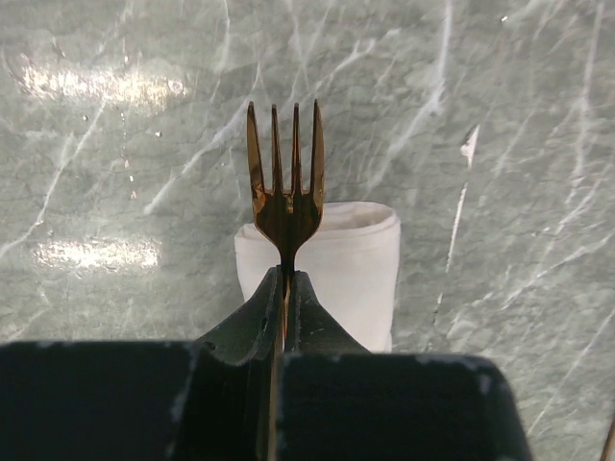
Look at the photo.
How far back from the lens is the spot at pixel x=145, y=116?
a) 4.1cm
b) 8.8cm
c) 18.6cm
c) 18.6cm
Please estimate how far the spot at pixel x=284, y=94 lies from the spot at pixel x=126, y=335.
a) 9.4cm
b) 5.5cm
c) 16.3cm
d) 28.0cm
c) 16.3cm
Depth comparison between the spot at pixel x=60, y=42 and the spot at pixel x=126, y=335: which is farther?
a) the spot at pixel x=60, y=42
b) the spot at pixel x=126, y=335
b) the spot at pixel x=126, y=335
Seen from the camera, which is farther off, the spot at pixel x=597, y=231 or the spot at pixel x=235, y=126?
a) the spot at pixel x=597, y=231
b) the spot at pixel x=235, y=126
a) the spot at pixel x=597, y=231
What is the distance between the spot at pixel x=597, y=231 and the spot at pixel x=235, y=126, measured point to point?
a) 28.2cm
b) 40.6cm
a) 28.2cm
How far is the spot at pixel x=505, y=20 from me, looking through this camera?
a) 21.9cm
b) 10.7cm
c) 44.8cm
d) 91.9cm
a) 21.9cm
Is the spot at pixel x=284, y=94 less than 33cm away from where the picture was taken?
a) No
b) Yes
b) Yes
